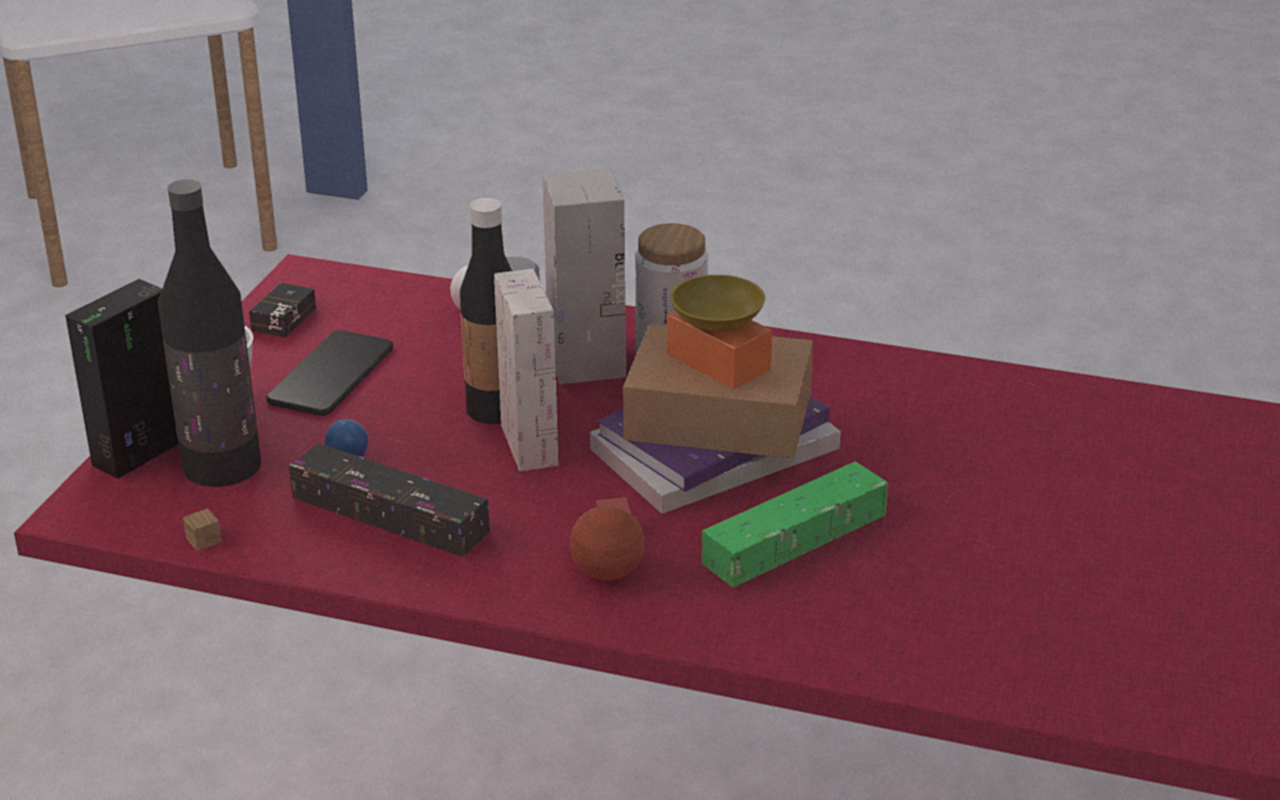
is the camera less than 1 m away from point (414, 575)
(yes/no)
no
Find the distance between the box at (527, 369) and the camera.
Around 1.91 m.
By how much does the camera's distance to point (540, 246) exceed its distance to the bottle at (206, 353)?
Point (540, 246) is farther by 1.88 m.
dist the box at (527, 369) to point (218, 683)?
approx 0.99 m
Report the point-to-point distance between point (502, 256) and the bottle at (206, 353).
It comes to 0.30 m.
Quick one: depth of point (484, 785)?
I'd say 2.52 m.
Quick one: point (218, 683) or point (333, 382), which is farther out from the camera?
That's point (218, 683).
